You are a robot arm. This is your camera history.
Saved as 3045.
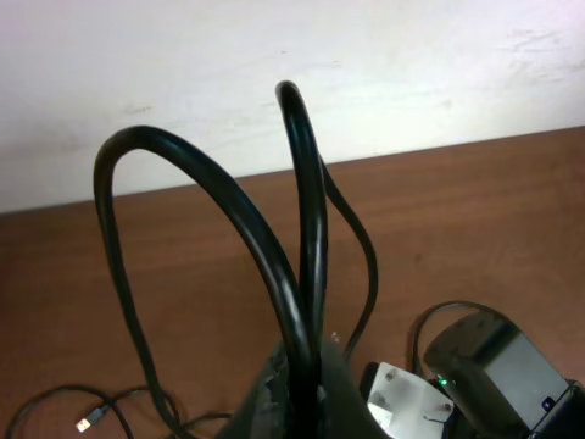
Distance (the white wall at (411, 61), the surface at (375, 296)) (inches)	13
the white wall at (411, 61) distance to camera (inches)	21
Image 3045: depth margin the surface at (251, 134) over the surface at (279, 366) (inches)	21
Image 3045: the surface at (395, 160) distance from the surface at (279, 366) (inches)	25
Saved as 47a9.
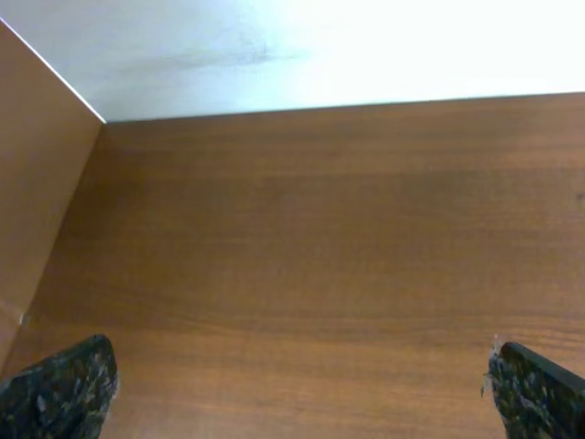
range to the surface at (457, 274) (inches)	21
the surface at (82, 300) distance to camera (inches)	27
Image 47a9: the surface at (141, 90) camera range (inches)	30
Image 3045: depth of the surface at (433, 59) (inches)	21
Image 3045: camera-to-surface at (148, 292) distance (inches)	24
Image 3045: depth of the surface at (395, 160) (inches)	26
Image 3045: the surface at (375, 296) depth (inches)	21
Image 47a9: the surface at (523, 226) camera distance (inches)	22
